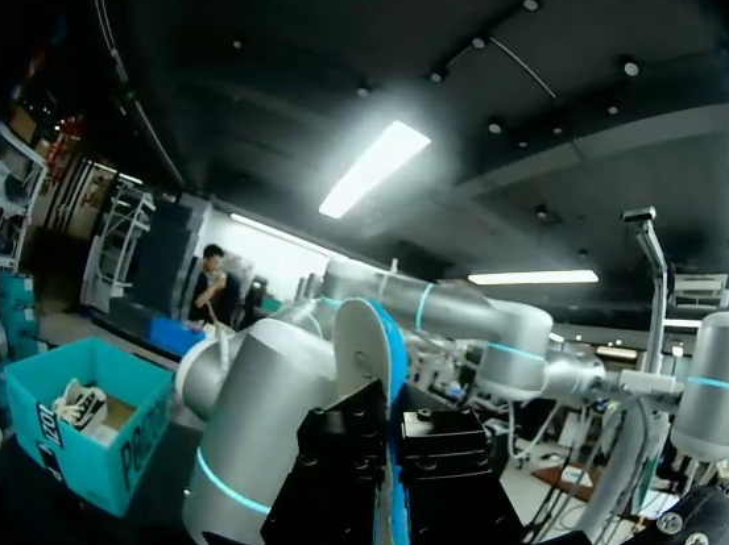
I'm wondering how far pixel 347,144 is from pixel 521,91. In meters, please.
approx 1.76 m

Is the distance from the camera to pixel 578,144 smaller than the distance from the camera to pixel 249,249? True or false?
True

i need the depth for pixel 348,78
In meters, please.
I'd say 1.87 m.

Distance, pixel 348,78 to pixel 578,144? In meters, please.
Looks like 1.81 m.

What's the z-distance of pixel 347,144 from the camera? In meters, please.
Estimated at 2.66 m.

